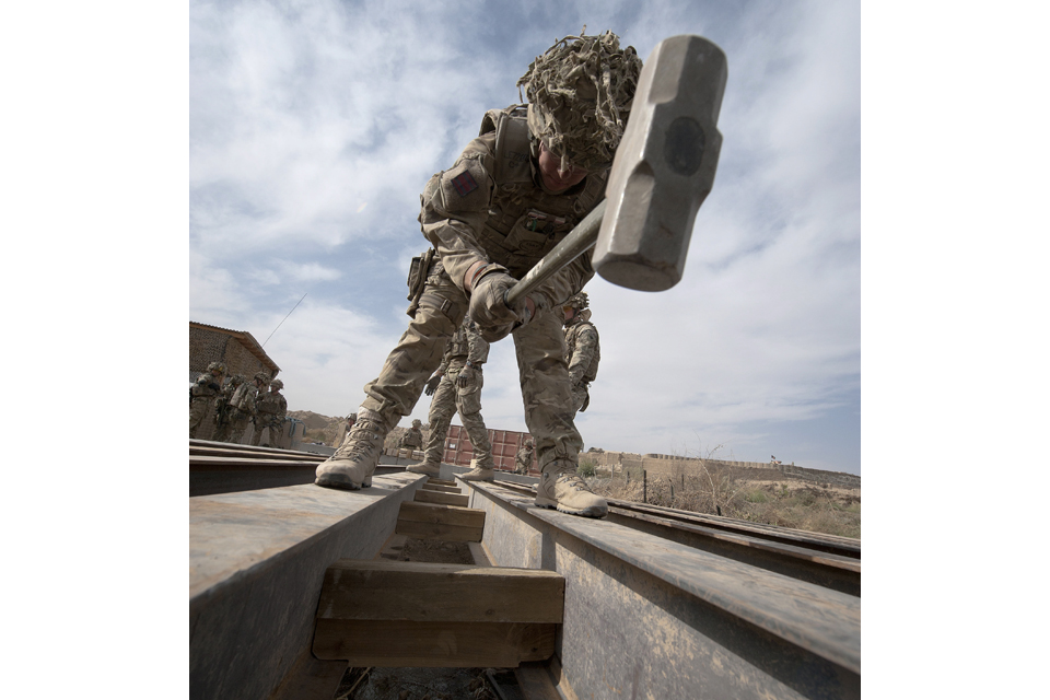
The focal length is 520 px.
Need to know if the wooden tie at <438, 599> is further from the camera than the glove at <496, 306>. No.
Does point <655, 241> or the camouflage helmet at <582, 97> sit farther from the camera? The camouflage helmet at <582, 97>.
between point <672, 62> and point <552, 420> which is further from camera Point <552, 420>.
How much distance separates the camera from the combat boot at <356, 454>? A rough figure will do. Roughly 1.36 metres.
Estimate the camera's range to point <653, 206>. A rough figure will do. Roughly 0.71 metres.
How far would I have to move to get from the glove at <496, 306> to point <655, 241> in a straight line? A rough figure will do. Roughly 0.51 metres.
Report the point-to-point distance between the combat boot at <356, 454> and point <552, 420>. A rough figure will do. Roughly 0.55 metres.
